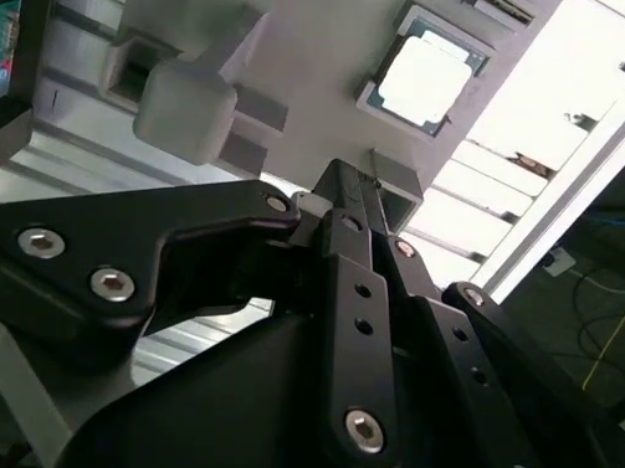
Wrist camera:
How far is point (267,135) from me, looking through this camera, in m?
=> 0.315
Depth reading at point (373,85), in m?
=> 0.283
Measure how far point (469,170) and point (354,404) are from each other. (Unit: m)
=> 0.288
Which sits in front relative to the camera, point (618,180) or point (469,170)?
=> point (469,170)
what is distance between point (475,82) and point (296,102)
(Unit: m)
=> 0.108
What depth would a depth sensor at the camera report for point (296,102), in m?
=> 0.302
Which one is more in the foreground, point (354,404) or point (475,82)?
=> point (354,404)
